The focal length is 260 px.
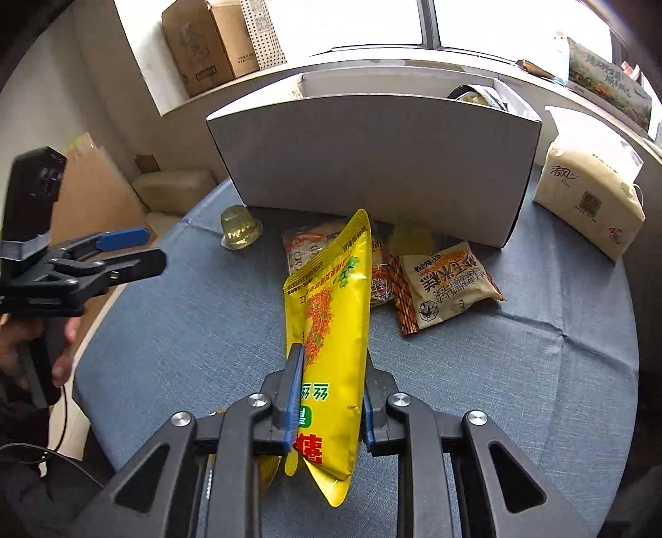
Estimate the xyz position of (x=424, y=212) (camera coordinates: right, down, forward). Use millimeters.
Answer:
(82, -62, 196)

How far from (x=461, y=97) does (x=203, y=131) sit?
26.92 inches

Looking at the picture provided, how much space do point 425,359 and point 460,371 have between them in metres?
0.03

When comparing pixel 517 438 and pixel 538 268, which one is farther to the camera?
pixel 538 268

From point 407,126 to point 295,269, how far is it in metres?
0.13

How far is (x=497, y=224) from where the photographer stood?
0.551ft

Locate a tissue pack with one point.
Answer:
(588, 195)

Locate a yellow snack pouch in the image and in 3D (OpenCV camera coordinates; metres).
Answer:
[331,298], at (0.002, 0.005, 0.101)

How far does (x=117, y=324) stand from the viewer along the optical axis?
0.23m

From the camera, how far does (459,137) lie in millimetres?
130

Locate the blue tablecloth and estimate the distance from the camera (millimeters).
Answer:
(207,331), 196 millimeters

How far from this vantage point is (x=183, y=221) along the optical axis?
1.019 ft

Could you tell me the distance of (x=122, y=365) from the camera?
19.2 cm

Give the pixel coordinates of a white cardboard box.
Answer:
[372, 166]

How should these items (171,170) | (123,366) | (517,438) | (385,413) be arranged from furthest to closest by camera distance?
(171,170)
(123,366)
(517,438)
(385,413)

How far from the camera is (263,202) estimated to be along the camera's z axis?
272mm

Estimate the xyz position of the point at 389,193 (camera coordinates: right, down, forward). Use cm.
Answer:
(5.2, -7.7, 19.6)

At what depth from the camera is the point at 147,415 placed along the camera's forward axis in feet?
0.52

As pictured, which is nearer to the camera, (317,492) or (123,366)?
(317,492)

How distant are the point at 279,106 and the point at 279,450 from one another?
217 millimetres

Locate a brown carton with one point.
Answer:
[199, 46]

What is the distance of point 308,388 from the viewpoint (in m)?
0.09
